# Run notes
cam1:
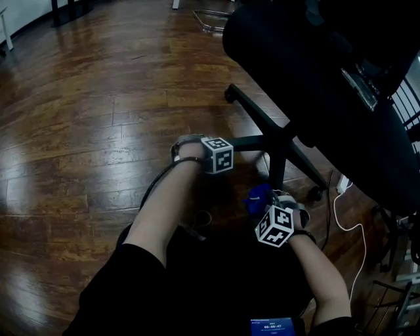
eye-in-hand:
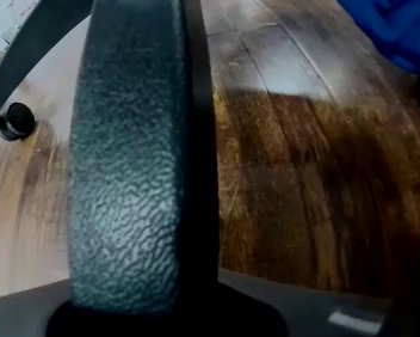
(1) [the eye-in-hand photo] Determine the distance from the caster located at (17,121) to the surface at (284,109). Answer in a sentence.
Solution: The caster located at (17,121) and the surface at (284,109) are 38.4 cm apart.
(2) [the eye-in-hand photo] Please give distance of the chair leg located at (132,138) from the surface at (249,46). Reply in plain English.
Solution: Straight-line distance, the chair leg located at (132,138) to the surface at (249,46): 22.8 cm.
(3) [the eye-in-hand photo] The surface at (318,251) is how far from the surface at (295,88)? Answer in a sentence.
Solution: The segment joining the surface at (295,88) and the surface at (318,251) has a length of 14.8 cm.
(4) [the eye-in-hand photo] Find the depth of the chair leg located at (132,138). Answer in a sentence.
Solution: In camera coordinates, the chair leg located at (132,138) has a depth of 5.4 cm.
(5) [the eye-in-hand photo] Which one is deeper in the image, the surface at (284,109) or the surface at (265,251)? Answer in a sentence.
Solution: Of the surface at (265,251) and the surface at (284,109), the one with the larger depth is the surface at (284,109).
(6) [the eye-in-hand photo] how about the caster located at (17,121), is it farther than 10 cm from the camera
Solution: Yes
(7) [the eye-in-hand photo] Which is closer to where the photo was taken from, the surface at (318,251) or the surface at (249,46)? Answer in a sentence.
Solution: Comparing the surface at (318,251) and the surface at (249,46), the smaller distance from the camera belongs to the surface at (318,251).
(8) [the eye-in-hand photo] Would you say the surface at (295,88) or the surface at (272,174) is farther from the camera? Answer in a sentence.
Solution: Between the surface at (272,174) and the surface at (295,88), the one that lies farther from the camera is the surface at (295,88).
